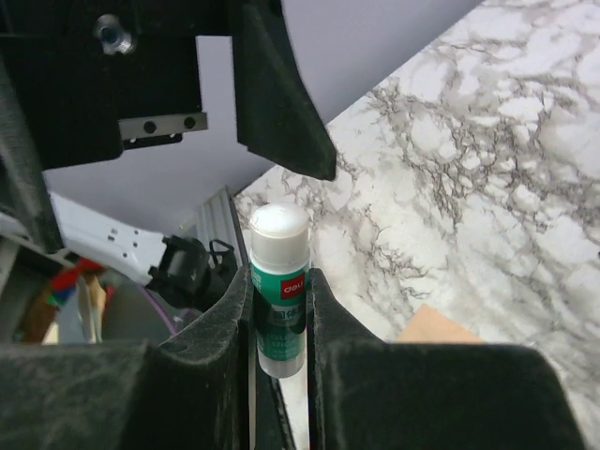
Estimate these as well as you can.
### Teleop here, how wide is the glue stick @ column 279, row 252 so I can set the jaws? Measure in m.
0.015

